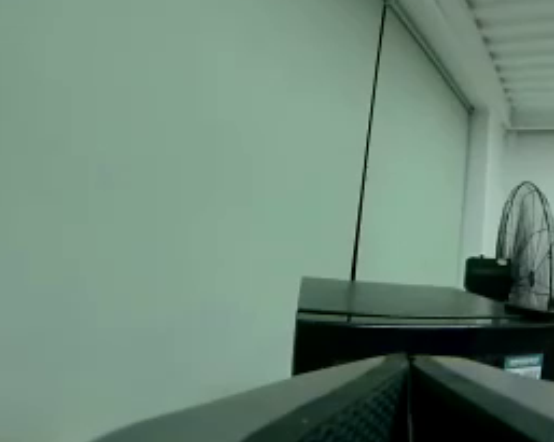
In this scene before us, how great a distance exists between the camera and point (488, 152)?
260.4 centimetres

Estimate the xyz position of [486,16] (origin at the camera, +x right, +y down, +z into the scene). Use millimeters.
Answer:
(1444, -1568, 1798)

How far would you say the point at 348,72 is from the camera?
144.0cm

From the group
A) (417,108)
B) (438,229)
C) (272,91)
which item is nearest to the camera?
(272,91)

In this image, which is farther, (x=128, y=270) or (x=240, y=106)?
(x=240, y=106)

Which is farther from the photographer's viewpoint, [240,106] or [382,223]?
[382,223]

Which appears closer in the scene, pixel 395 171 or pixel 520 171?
pixel 395 171

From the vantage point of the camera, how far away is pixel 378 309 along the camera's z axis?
1.442 feet

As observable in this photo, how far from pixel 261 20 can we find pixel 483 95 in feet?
7.886

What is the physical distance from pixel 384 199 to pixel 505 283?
2.817 ft

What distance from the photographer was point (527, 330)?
330mm

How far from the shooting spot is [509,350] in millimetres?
332

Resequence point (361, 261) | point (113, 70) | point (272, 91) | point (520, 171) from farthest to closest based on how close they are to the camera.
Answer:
point (520, 171)
point (361, 261)
point (272, 91)
point (113, 70)

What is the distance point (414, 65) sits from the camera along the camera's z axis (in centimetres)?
189.3

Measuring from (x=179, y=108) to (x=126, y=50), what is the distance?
0.217m

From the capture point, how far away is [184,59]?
3.104ft

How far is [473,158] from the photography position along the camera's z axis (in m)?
2.692

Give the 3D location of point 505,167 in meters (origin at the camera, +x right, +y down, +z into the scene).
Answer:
(2.623, -0.627, 3.121)

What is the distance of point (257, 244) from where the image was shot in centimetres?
118.5

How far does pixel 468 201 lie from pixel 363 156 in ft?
5.807

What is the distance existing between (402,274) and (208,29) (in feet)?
5.445

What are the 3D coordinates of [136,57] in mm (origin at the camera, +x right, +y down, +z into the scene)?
(-403, -425, 859)

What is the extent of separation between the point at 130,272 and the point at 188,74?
57.4cm
